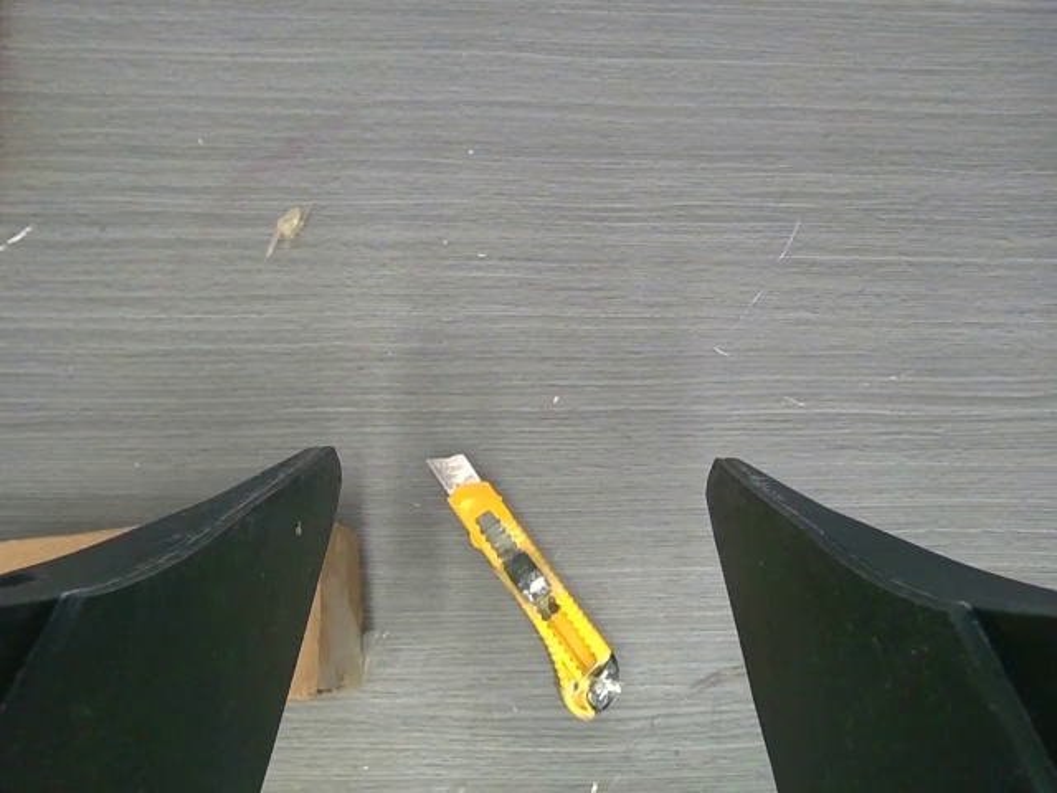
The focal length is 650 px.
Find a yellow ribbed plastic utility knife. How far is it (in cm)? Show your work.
Pixel: (585, 661)
Endpoints: (459, 454), (606, 707)
Size in pixels = √((606 − 459)² + (707 − 454)²) = 293 px
True size ≈ 14.3 cm
Depth = focal length × true size ÷ size in pixels = 650 × 14.3 ÷ 293 = 31.7 cm
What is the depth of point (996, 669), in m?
0.058
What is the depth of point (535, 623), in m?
0.317
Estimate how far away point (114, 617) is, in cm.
7.2
